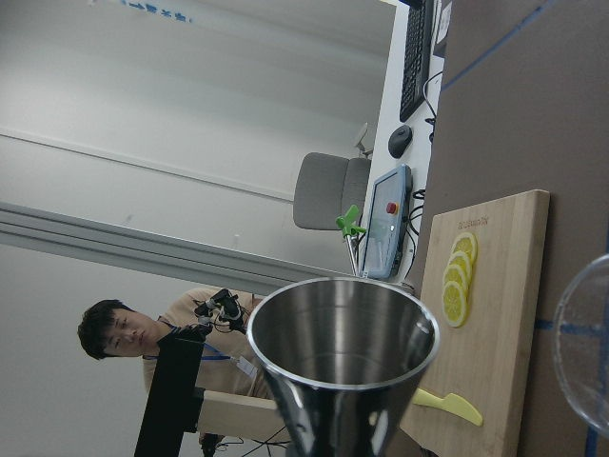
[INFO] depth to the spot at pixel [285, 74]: 288.8cm
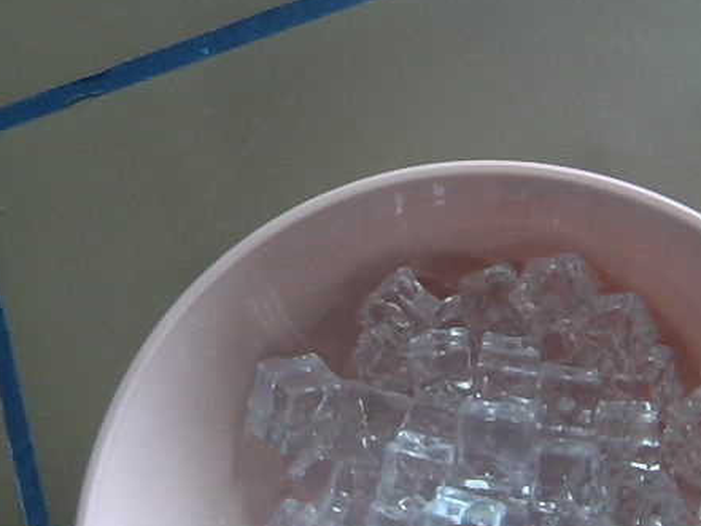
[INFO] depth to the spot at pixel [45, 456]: 30.7cm
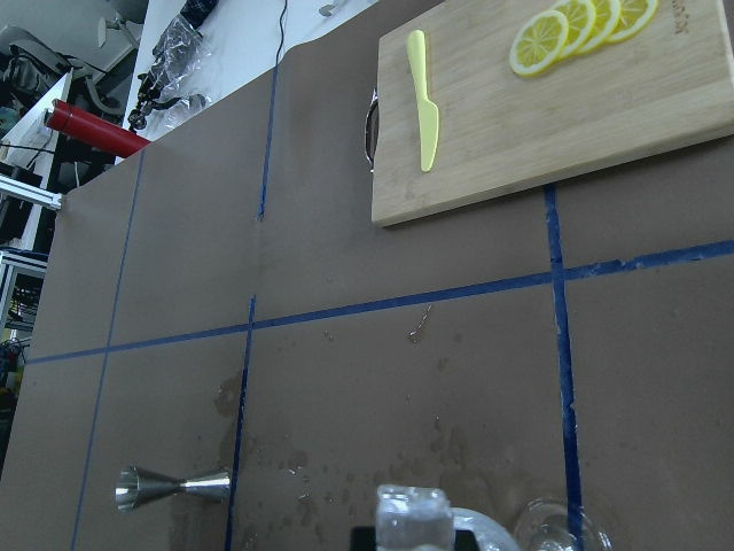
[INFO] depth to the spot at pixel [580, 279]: 41.9cm
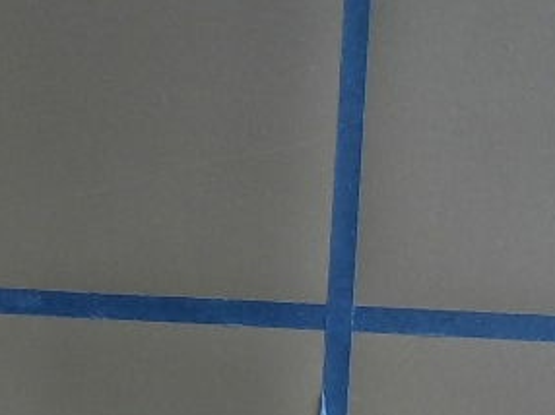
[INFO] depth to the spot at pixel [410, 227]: 33.9cm
